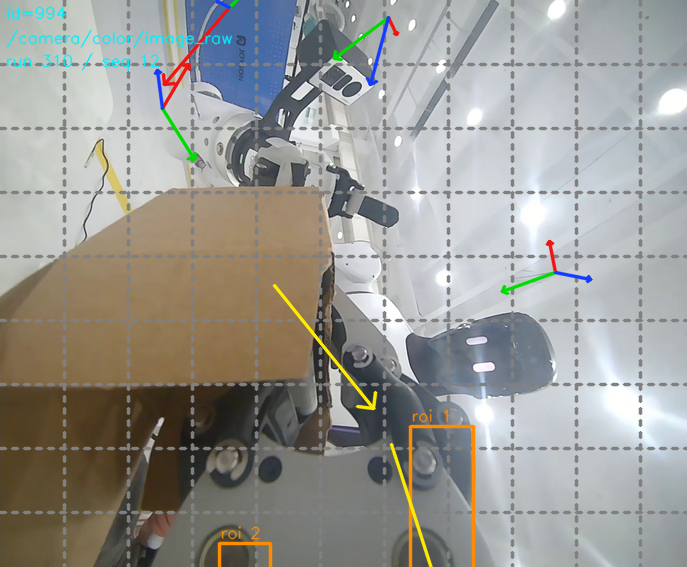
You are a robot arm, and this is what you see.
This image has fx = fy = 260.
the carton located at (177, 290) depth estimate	0.2 feet
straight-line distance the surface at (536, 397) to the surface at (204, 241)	13.9 feet
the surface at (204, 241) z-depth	0.2 feet
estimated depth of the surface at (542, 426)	9.8 feet
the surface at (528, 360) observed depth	1.5 feet
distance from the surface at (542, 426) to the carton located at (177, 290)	14.2 feet
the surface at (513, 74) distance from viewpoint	11.2 feet
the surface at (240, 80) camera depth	8.3 feet
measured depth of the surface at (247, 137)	0.8 feet
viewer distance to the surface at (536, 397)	10.1 feet
